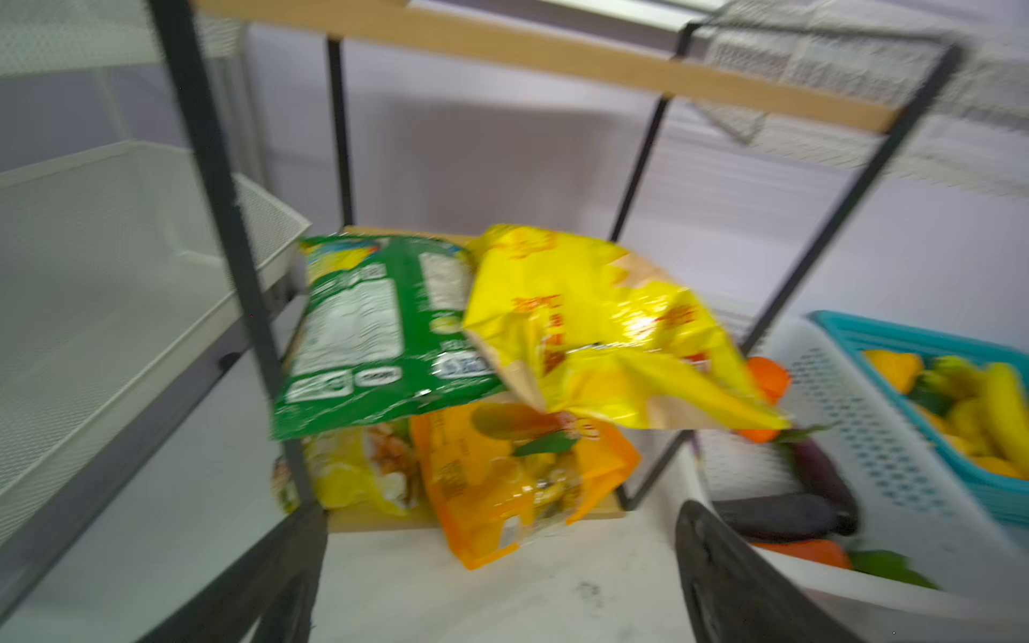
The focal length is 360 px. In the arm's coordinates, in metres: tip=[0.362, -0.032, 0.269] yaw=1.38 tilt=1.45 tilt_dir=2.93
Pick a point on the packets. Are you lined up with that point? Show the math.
Packets: pixel (584, 323)
Going straight down, the gripper lands: below the image
Gap right in the image ≈ 0.055 m
Gap up in the image ≈ 0.129 m
Image right, in the arm's axes = (cos(yaw), sin(yaw)) = (cos(1.38), sin(1.38)) = (0.190, 0.982)
Image up, in the arm's axes = (-sin(yaw), cos(yaw)) = (-0.982, 0.190)
Move = gap right × image right + gap up × image up = 0.055 × (0.190, 0.982) + 0.129 × (-0.982, 0.190) = (-0.116, 0.079) m
Goal = tip + move = (0.362, -0.032) + (-0.116, 0.079) = (0.246, 0.047) m
Length of the move = √((-0.116)² + 0.079²) = 0.140 m
Lined up (within 0.02 m)? 0.140 ≥ 0.02, so no
